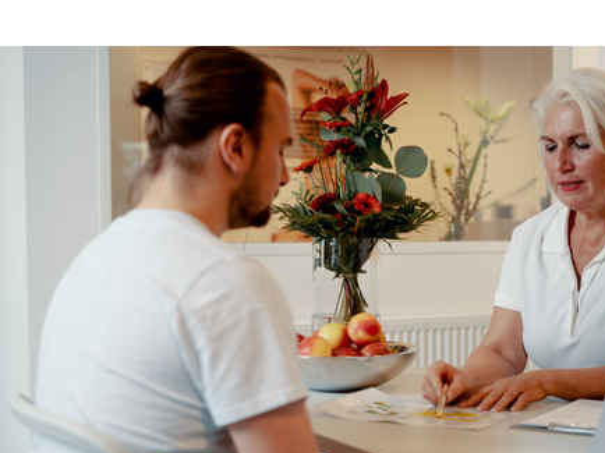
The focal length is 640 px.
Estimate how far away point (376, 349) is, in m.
1.453
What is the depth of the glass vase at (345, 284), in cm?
161.1
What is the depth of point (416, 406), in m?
1.254
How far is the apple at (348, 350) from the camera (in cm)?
145.8
